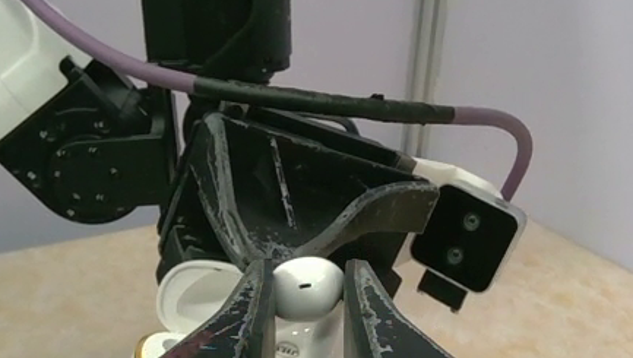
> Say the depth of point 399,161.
268 mm.
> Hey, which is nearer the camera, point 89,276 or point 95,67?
Point 95,67, I think.
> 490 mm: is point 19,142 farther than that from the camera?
no
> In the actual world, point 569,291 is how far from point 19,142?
About 557 mm.
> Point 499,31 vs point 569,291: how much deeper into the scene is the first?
166 mm behind.
